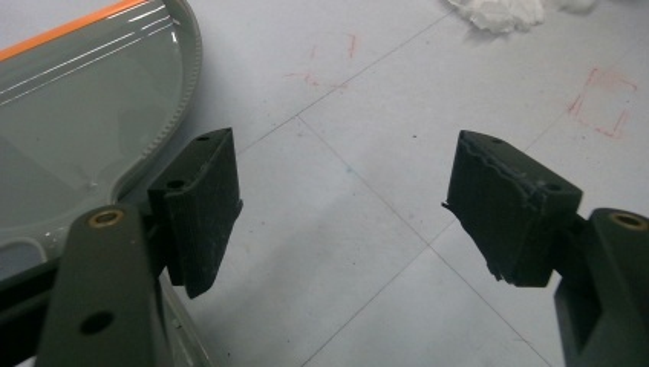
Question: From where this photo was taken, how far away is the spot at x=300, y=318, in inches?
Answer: Approximately 5.1 inches.

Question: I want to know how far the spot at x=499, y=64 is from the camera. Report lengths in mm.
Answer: Approximately 191 millimetres.

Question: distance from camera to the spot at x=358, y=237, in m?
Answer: Approximately 0.146 metres.

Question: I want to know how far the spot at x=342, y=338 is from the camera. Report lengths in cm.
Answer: Approximately 12.8 centimetres.

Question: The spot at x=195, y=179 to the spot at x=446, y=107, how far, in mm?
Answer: Approximately 144 millimetres.

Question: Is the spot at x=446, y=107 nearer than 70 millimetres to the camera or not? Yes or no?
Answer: No.

